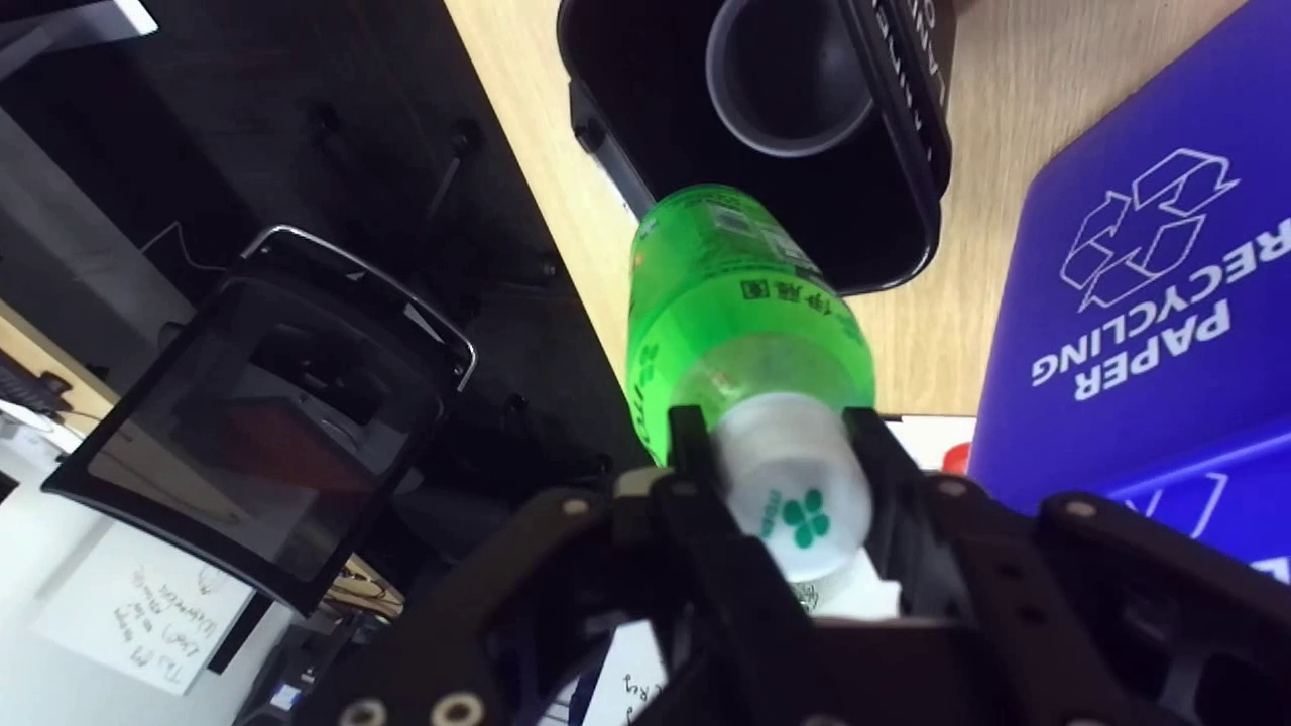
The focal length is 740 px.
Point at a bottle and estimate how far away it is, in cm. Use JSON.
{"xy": [746, 344], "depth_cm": 16.9}
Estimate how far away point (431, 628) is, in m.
0.09
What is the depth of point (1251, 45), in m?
0.36
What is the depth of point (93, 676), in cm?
209.6
